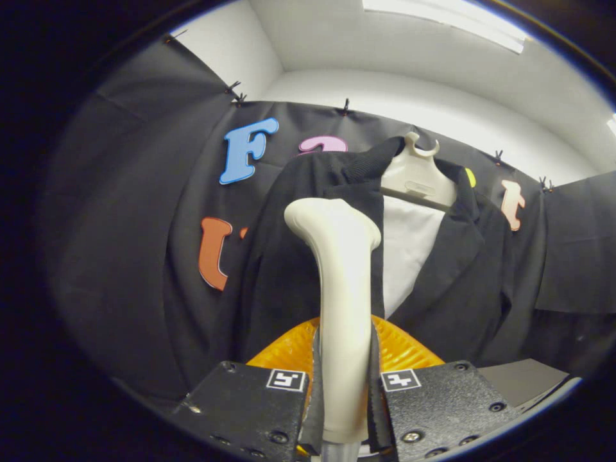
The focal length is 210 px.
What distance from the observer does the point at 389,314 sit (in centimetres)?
19.9

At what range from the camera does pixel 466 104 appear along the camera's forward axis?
0.714 metres

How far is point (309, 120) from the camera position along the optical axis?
2.630 ft

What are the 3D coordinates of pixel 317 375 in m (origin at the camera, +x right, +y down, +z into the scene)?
(0.000, 0.071, 0.068)

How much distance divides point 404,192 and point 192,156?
807 millimetres

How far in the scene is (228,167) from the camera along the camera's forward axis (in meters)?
0.755

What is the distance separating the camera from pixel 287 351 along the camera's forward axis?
89 millimetres

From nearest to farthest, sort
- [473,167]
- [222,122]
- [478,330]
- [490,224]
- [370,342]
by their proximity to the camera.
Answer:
[370,342] → [478,330] → [490,224] → [473,167] → [222,122]

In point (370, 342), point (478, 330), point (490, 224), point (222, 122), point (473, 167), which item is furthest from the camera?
point (222, 122)

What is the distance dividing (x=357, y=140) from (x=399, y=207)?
653mm

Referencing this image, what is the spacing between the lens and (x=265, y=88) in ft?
3.164

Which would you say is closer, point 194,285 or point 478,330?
point 478,330

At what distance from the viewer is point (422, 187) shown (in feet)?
0.821

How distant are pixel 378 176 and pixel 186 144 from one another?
2.521 ft

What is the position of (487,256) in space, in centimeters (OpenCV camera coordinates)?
(24.8, 4.1, 20.5)

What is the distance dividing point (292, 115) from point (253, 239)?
0.832 metres

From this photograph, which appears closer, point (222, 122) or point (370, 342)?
point (370, 342)

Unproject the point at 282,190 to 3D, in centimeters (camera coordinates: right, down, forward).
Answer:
(-3.4, -5.9, 25.9)

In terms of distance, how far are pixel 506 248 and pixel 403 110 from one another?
907 mm

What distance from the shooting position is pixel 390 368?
66mm

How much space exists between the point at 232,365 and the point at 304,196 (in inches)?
8.49

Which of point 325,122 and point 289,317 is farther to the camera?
point 325,122

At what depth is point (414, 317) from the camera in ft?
0.619
